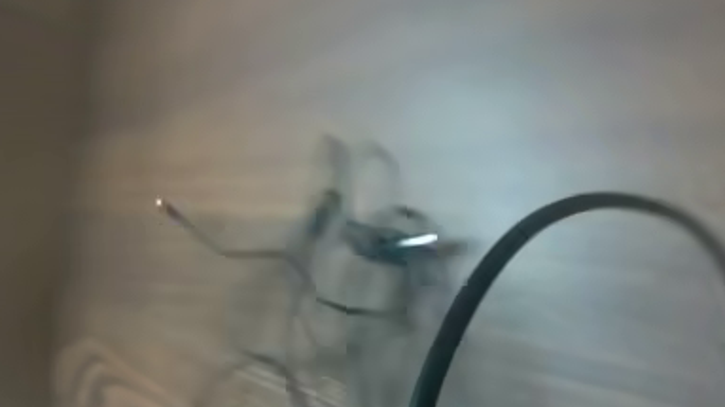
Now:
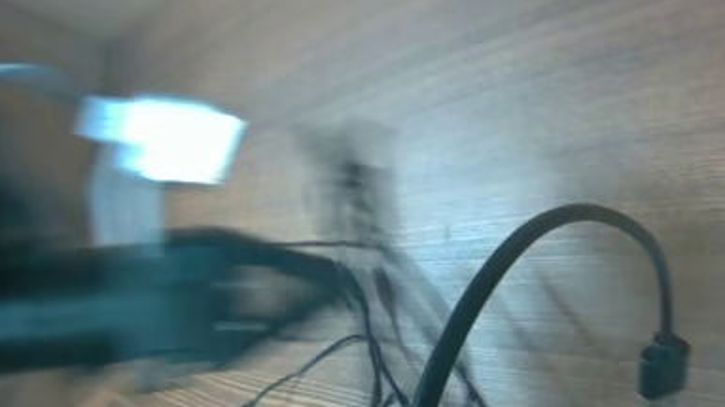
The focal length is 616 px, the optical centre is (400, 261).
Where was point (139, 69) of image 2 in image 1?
[117, 0]
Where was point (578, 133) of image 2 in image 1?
[574, 119]
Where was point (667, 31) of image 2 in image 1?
[688, 4]
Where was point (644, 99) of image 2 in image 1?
[653, 87]
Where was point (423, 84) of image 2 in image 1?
[408, 42]
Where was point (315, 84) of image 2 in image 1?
[295, 31]
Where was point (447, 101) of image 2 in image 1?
[433, 65]
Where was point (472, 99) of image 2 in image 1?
[460, 66]
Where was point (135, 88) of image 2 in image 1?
[116, 17]
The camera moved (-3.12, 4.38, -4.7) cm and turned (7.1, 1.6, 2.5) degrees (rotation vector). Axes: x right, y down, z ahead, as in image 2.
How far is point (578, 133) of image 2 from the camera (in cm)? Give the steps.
Match in image 1: (574, 119)
Lens distortion: small
Corrected for the turn = (574, 119) rotated by (-7.1, -1.6, -2.5) degrees = (548, 191)
Disparity in y = 191 - 133 = 58 px
Pixels from centre = 191 - 261 = -70 px
Depth = (focal length * move down - pixels from centre * move ahead) / disparity = (616 * 4.38 - (-70) * (-4.7)) / 58 = (2698.08 - 329) / 58 = 2369.08 / 58 = 40.8 cm
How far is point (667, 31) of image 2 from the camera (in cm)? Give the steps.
Match in image 1: (688, 4)
Lens distortion: small
Corrected for the turn = (688, 4) rotated by (-7.1, -1.6, -2.5) degrees = (646, 81)
Disparity in y = 81 - 31 = 50 px
Pixels from centre = 81 - 261 = -180 px
Depth = (focal length * move down - pixels from centre * move ahead) / disparity = (616 * 4.38 - (-180) * (-4.7)) / 50 = (2698.08 - 846) / 50 = 1852.08 / 50 = 37.0 cm
